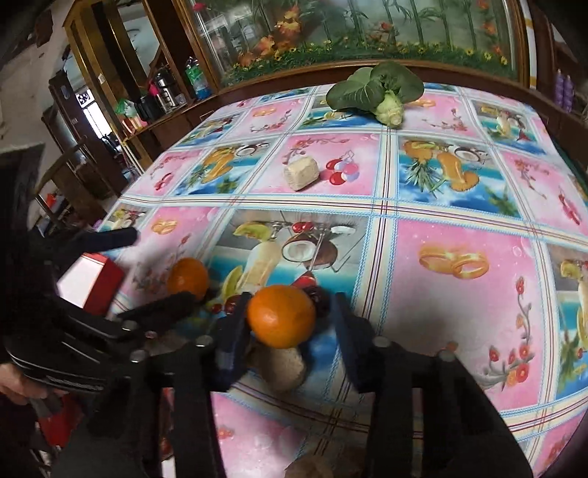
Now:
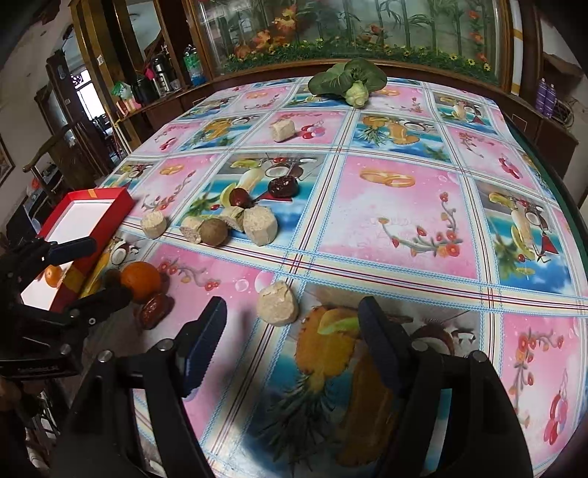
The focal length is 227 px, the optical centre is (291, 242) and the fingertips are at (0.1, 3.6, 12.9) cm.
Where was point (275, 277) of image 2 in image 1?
[305, 437]
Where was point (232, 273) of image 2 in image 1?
[248, 422]
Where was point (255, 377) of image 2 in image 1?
out of view
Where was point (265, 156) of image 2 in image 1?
[280, 217]
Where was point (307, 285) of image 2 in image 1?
[346, 447]
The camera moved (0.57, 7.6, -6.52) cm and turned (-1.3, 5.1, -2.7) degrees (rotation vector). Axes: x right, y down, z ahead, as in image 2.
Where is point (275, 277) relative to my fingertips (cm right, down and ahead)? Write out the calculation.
Same point in image 1: (305, 437)
Lens distortion: too large to triangulate
Depth by eye ≈ 15.2 cm
Right of the camera = (x − centre x) × depth ÷ focal length = (275 − 291) × 15.2 ÷ 227 = -1.1 cm
Down from the camera = (y − centre y) × depth ÷ focal length = (277 − 242) × 15.2 ÷ 227 = 2.3 cm
From the fingertips = (right, down, depth) − fingertips = (-1.1, 2.3, 15.2) − (0.1, 3.6, 12.9) = (-1.2, -1.3, 2.3) cm
Is that point where the fingertips would close? no
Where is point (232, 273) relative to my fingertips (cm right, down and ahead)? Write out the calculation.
Same point in image 1: (248, 422)
Lens distortion: too large to triangulate
Depth by eye ≈ 16.0 cm
Right of the camera = (x − centre x) × depth ÷ focal length = (232 − 291) × 16.0 ÷ 227 = -4.2 cm
Down from the camera = (y − centre y) × depth ÷ focal length = (273 − 242) × 16.0 ÷ 227 = 2.2 cm
From the fingertips = (right, down, depth) − fingertips = (-4.2, 2.2, 16.0) − (0.1, 3.6, 12.9) = (-4.3, -1.4, 3.1) cm
Is that point where the fingertips would close? no
